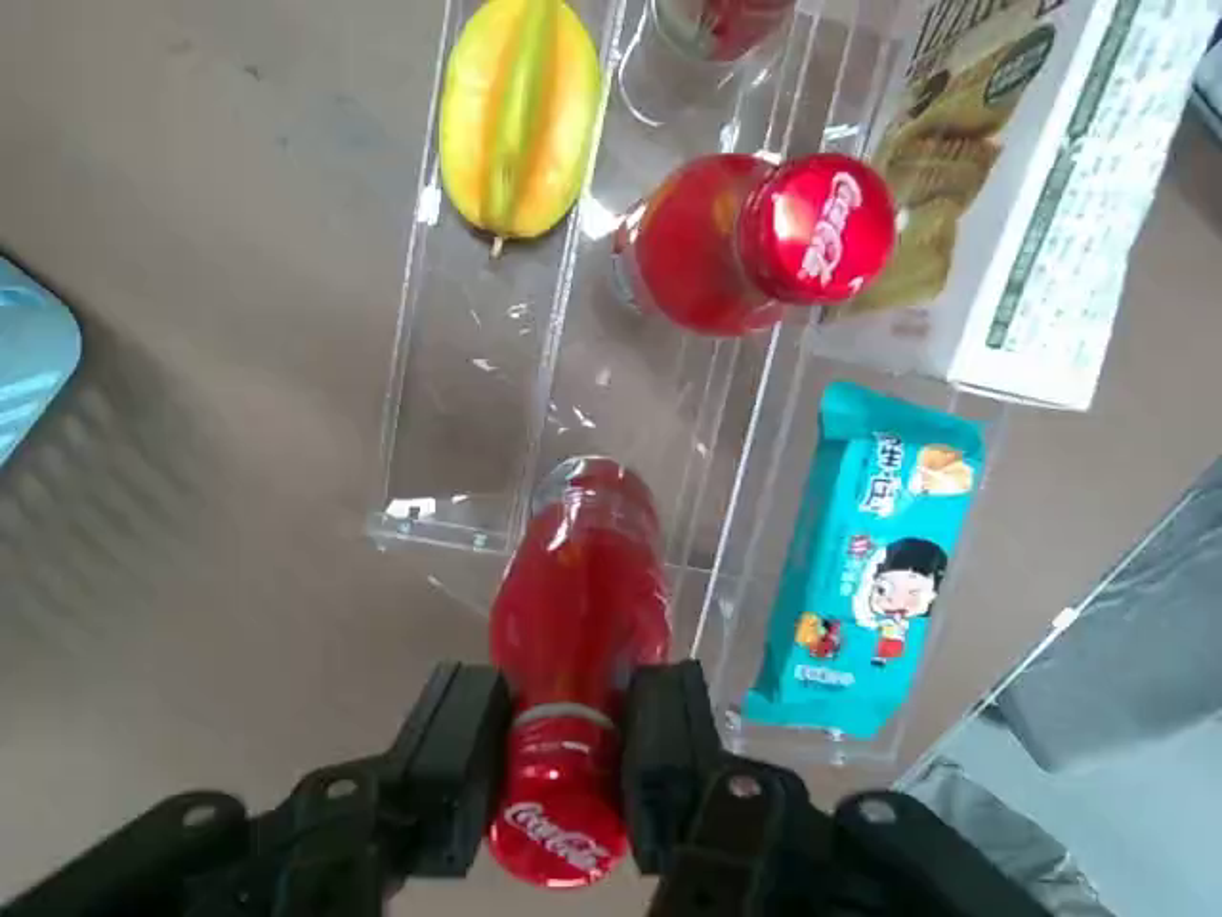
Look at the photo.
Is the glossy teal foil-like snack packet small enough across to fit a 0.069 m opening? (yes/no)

Yes.

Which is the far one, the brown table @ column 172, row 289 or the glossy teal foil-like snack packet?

brown table

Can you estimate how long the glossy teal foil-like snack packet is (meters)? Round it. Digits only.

0.12

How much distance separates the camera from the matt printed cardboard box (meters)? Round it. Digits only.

0.15

